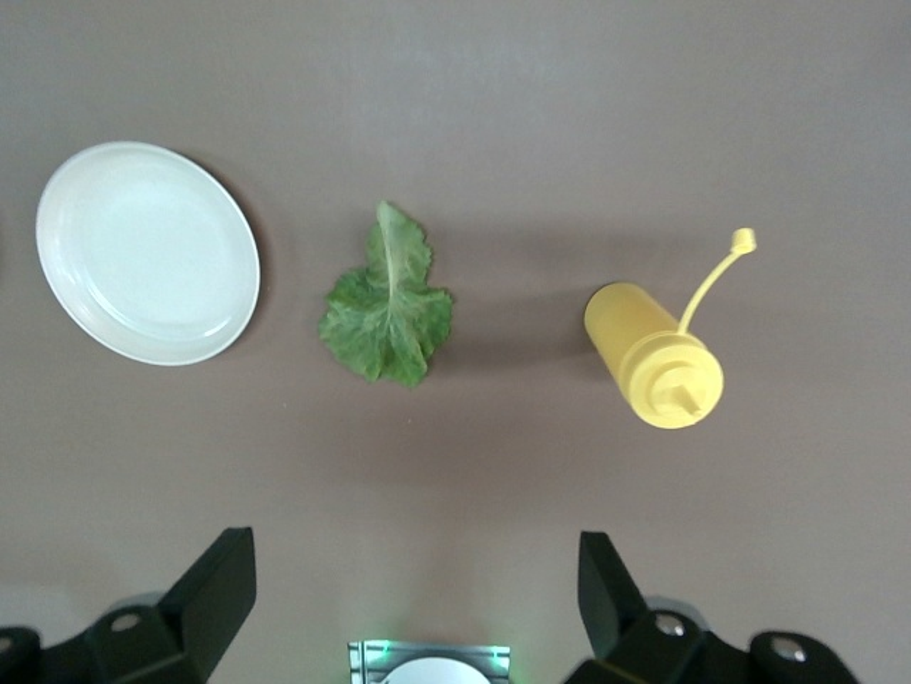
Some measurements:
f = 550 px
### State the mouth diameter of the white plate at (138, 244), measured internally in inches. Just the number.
7.3

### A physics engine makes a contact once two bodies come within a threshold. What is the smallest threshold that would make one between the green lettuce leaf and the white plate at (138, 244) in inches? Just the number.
2.4

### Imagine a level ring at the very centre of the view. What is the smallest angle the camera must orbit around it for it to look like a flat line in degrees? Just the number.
71

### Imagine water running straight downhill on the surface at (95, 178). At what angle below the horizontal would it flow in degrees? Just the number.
15

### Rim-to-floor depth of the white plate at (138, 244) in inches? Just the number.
0.6

